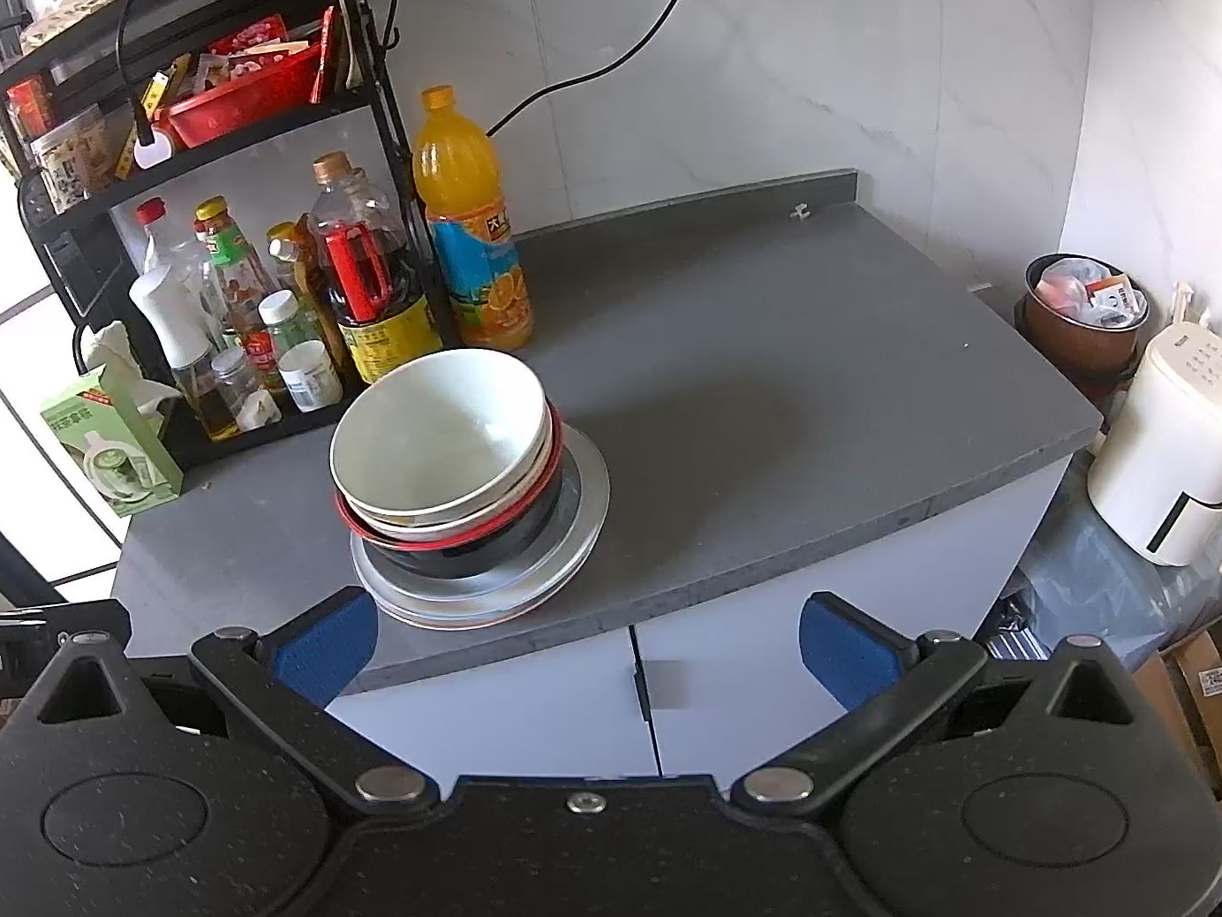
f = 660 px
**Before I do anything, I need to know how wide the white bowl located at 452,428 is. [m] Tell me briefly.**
Around 0.16 m across.

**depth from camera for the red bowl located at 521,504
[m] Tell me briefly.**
Roughly 0.41 m from the viewpoint.

